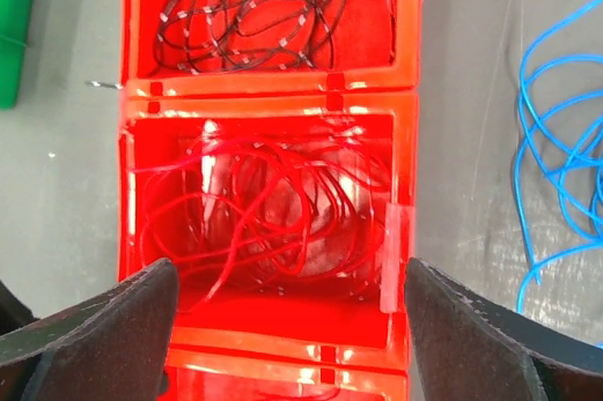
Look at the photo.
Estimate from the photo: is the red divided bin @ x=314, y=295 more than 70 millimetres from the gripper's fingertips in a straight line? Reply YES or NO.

YES

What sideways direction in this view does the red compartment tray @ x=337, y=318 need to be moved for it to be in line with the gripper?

left

